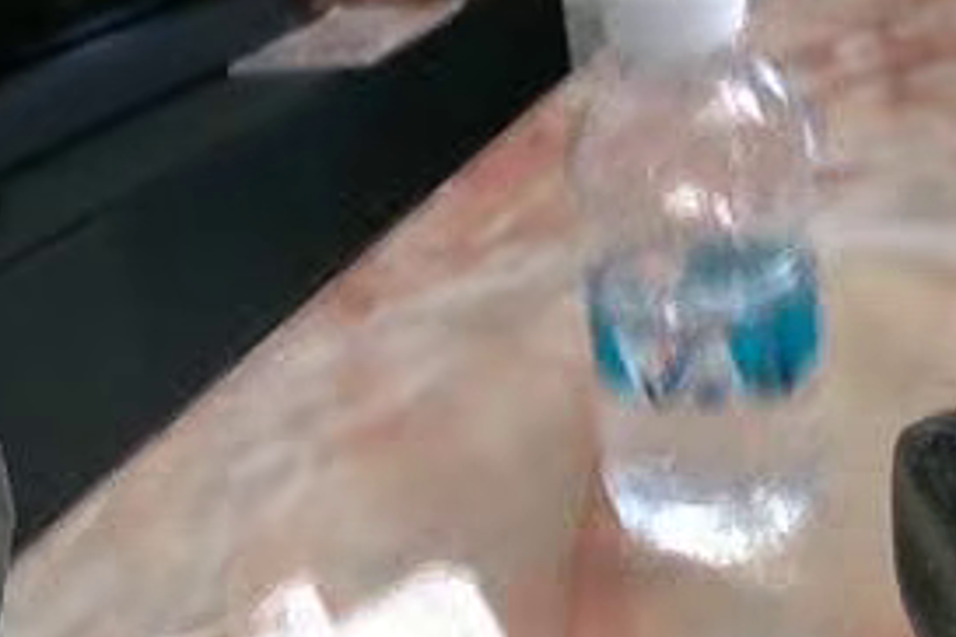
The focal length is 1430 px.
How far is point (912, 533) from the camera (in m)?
0.100
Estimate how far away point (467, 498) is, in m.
0.402
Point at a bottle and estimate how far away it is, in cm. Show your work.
Pixel: (695, 152)
Endpoints: (591, 262), (811, 250)
Size in pixels = √((811 - 591)² + (262 - 250)²) = 220 px
Actual size ≈ 5.0 cm
Distance from the camera = focal length · actual size / size in pixels = 1430 · 5.0 / 220 = 32.5 cm
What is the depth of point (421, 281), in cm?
56.5
